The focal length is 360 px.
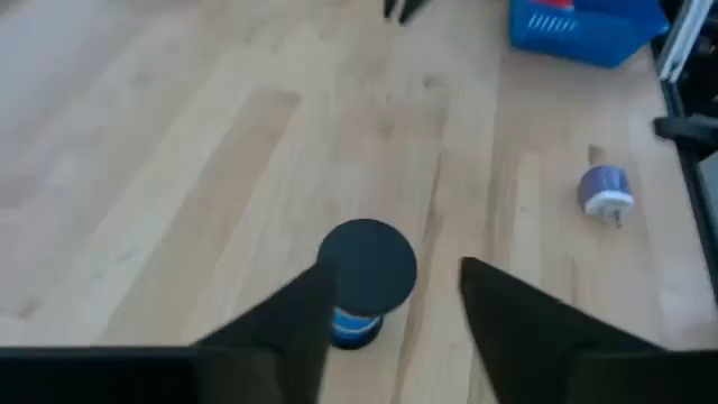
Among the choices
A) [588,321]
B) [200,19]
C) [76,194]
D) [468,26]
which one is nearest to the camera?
[588,321]

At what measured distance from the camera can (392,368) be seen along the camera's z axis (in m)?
0.231

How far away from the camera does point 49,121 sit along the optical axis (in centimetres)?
30.3

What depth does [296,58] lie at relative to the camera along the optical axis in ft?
1.225

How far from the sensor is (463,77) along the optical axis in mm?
384

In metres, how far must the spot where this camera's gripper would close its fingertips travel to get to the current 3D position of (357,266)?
0.051

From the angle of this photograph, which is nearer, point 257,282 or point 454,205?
point 257,282

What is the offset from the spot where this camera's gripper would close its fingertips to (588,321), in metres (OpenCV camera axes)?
(0.032, 0.002, -0.043)

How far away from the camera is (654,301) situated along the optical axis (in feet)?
0.896

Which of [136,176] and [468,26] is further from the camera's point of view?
[468,26]

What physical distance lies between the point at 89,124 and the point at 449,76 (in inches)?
13.36

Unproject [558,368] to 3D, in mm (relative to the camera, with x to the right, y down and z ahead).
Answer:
(33, 28, 61)

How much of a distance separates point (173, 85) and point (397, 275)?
0.298 meters

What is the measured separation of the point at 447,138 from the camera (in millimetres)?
337

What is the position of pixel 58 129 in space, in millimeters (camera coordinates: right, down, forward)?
(-253, -64, 300)

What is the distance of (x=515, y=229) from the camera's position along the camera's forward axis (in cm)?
29.4

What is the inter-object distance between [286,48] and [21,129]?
0.788 feet

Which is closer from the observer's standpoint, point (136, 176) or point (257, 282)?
point (257, 282)

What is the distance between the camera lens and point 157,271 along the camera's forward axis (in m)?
0.248

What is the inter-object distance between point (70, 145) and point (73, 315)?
0.481 ft

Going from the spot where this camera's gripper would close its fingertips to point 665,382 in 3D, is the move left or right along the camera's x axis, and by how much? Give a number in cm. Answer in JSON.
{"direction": "right", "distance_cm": 2.5}

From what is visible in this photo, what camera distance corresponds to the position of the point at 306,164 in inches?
12.06

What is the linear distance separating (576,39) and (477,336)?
1.391 feet

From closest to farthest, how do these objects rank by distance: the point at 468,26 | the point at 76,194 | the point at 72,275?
1. the point at 72,275
2. the point at 76,194
3. the point at 468,26

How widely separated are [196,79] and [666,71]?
516mm

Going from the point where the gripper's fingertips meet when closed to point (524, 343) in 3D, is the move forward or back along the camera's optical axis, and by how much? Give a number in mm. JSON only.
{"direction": "back", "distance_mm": 38}

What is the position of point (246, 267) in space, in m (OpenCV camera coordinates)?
(-0.081, 0.043, 0.256)
